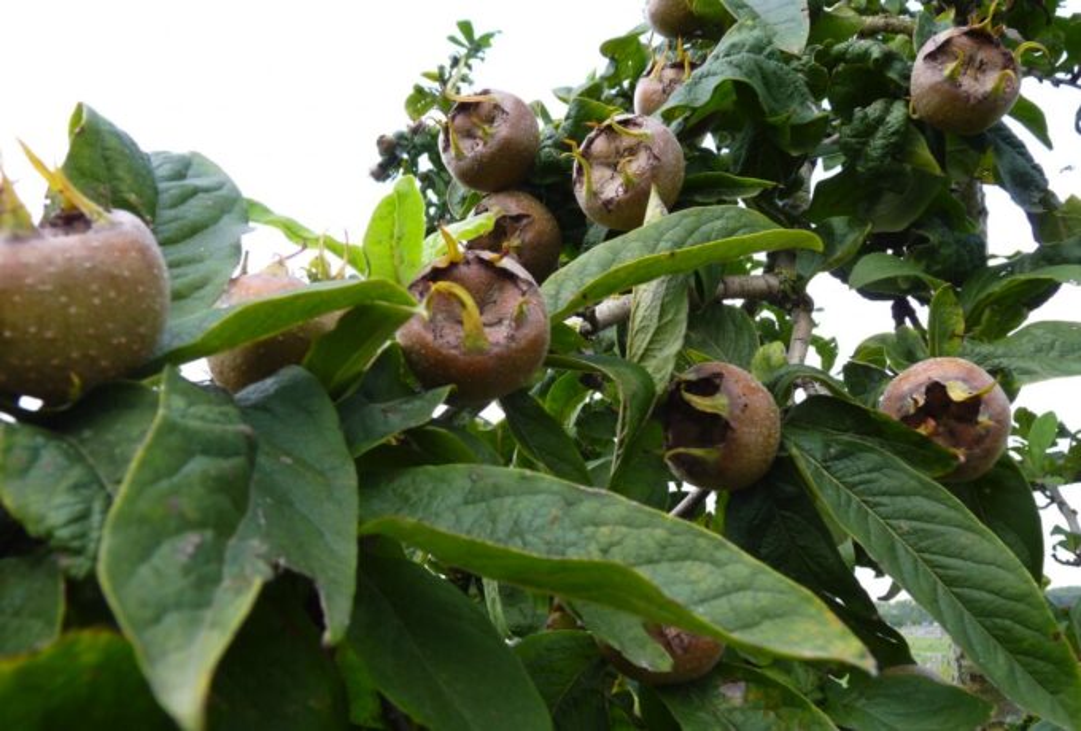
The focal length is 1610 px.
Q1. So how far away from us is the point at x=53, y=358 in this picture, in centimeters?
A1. 36.2 centimeters

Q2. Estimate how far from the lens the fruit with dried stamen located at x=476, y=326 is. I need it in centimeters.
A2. 43.0 centimeters

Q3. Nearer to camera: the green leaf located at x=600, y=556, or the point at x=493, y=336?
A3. the green leaf located at x=600, y=556

